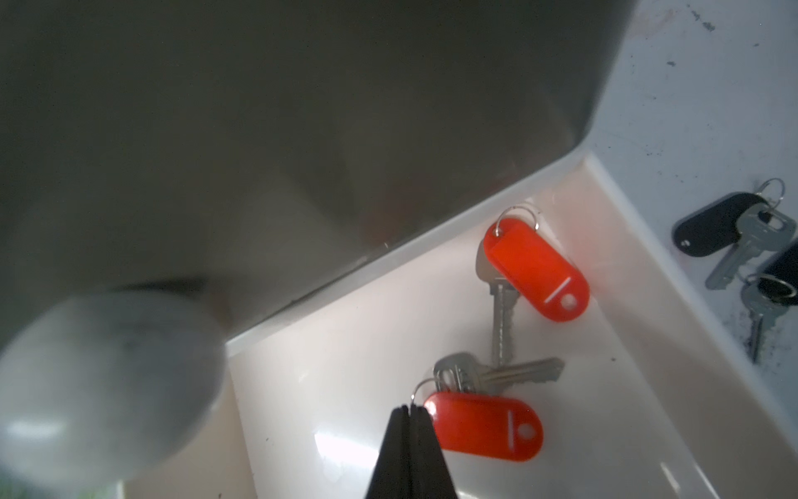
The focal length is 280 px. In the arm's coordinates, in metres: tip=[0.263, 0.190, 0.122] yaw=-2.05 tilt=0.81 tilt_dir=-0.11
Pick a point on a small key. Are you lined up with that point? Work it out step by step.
Small key: at (505, 293)
Where the gripper would land if lowered vertically: (433, 400)
Offset right in the picture ≈ 0.034 m
Offset up in the picture ≈ 0.045 m
Picture right, in the arm's axes = (cos(yaw), sin(yaw)) = (cos(-2.05), sin(-2.05)) = (-0.461, -0.887)
Picture up, in the arm's axes = (-sin(yaw), cos(yaw)) = (0.887, -0.461)
Move = offset right · picture right + offset up · picture up = 0.034 · (-0.461, -0.887) + 0.045 · (0.887, -0.461) = (0.024, -0.051) m
Target = tip + move = (0.263, 0.190) + (0.024, -0.051) = (0.287, 0.139) m
Distance to move = √(0.024² + (-0.051)²) = 0.056 m
Lined up (within 0.02 m)? 0.056 ≥ 0.02, so no
